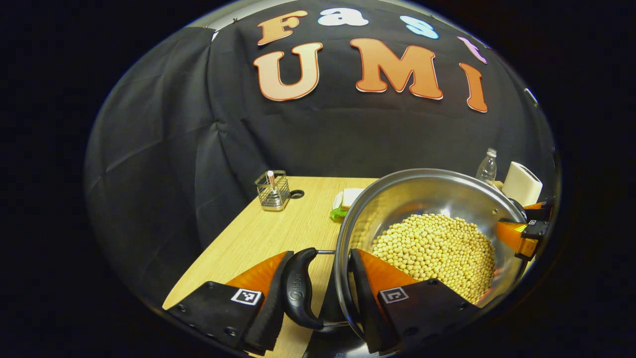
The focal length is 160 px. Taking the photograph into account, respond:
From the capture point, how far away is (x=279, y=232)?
361mm

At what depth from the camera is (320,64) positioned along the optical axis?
1.419ft

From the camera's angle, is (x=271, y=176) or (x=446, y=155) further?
(x=446, y=155)

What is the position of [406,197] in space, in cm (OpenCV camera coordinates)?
(12.3, 2.7, 19.6)

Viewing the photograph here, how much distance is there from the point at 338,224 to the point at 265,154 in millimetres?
510

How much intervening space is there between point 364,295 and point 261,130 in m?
0.703

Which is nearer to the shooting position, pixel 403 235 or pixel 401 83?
pixel 403 235

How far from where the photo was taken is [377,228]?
18.6cm

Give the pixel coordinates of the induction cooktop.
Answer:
(330, 304)

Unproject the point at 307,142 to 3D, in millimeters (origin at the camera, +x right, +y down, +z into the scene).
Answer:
(-41, -176, 637)

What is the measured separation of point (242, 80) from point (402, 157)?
775 mm

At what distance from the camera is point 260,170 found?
744 millimetres

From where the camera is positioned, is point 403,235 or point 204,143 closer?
point 403,235

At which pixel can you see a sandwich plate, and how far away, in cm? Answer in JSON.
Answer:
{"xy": [348, 199], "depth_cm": 42.1}

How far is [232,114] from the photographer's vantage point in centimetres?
58.5

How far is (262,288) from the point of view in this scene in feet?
0.219

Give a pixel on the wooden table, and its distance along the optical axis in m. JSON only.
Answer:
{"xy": [259, 239], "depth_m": 0.337}

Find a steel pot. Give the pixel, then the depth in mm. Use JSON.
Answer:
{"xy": [392, 196], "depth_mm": 186}

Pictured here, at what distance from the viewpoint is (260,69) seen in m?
0.454

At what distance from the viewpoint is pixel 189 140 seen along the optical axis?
0.468 metres

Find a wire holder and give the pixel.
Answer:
(272, 191)

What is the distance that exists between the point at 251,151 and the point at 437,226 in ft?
2.448
